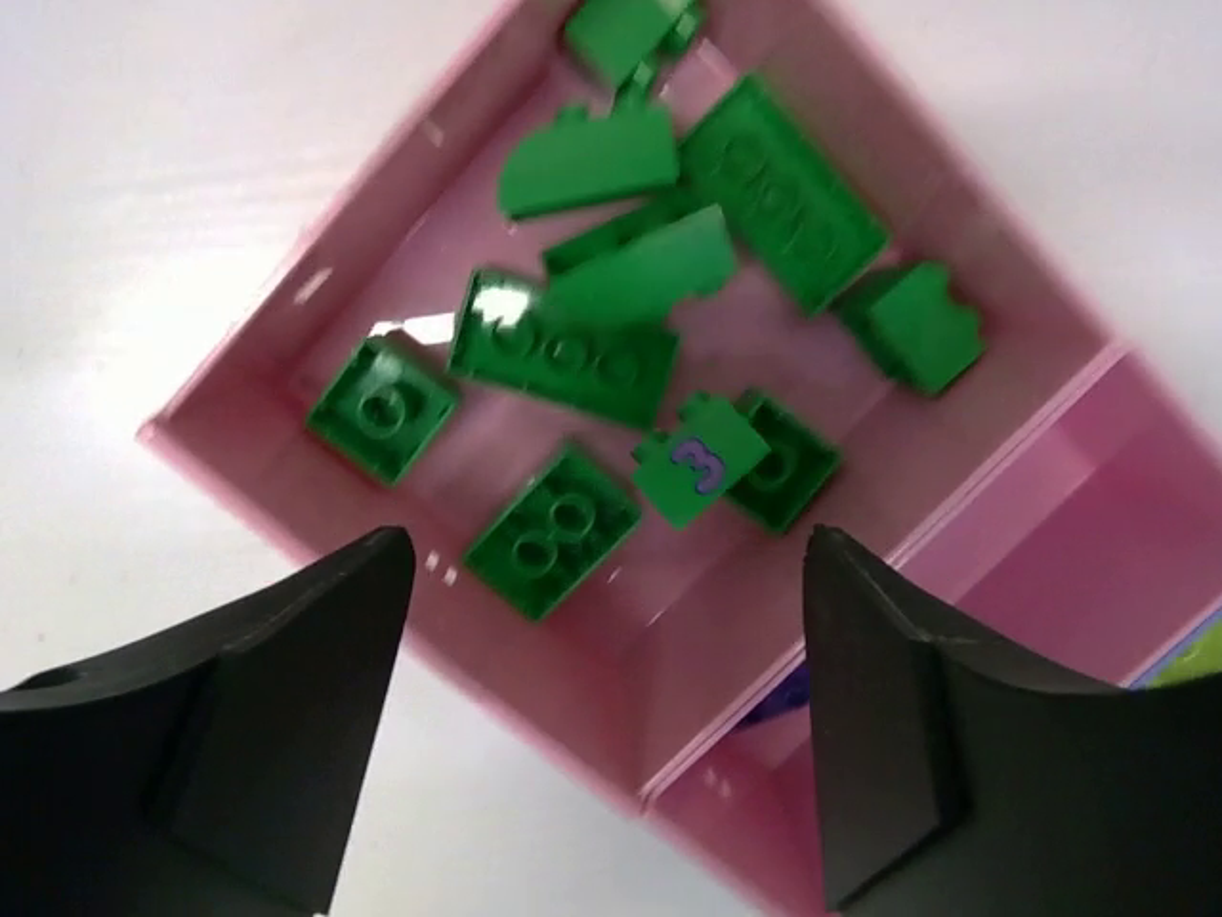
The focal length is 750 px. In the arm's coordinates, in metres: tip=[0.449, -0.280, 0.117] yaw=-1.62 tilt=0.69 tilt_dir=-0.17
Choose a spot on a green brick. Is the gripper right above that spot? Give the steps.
Green brick: pixel (569, 516)
Going straight down, the gripper lands at: (567, 472)
Error right in the image ≈ 0.001 m
Error up in the image ≈ -0.014 m
Image right, in the arm's axes = (cos(yaw), sin(yaw)) = (cos(-1.62), sin(-1.62)) = (-0.049, -0.999)
Image up, in the arm's axes = (-sin(yaw), cos(yaw)) = (0.999, -0.049)
Move = error right * image right + error up * image up = 0.001 * (-0.049, -0.999) + (-0.014) * (0.999, -0.049) = (-0.014, 0.000) m
New position = tip + move = (0.449, -0.280) + (-0.014, 0.000) = (0.435, -0.280) m
Length of the move = sqrt((-0.014)^2 + 0.000^2) = 0.014 m
Lined up (within 0.02 m)? 0.014 < 0.02, so yes
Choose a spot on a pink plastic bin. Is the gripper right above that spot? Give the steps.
Pink plastic bin: pixel (1045, 495)
Going straight down, the gripper lands at: (567, 472)
Error right in the image ≈ 0.163 m
Error up in the image ≈ -0.014 m
Image right, in the arm's axes = (cos(yaw), sin(yaw)) = (cos(-1.62), sin(-1.62)) = (-0.049, -0.999)
Image up, in the arm's axes = (-sin(yaw), cos(yaw)) = (0.999, -0.049)
Move = error right * image right + error up * image up = 0.163 * (-0.049, -0.999) + (-0.014) * (0.999, -0.049) = (-0.022, -0.162) m
New position = tip + move = (0.449, -0.280) + (-0.022, -0.162) = (0.427, -0.442) m
Length of the move = sqrt((-0.022)^2 + (-0.162)^2) = 0.163 m
Lined up (within 0.02 m)? 0.163 >= 0.02, so no
